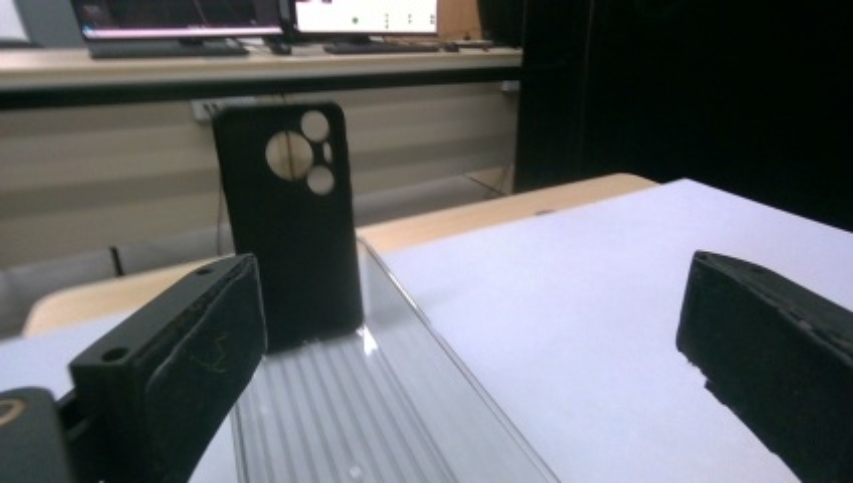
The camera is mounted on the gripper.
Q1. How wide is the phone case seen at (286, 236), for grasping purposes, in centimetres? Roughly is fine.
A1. 8 cm

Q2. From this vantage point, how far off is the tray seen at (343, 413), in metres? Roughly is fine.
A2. 0.26 m

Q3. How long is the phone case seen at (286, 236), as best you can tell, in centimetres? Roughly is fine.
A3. 17 cm

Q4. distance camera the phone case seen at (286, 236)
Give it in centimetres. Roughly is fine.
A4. 29 cm

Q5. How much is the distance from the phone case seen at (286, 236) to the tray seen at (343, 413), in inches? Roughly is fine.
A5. 5 in

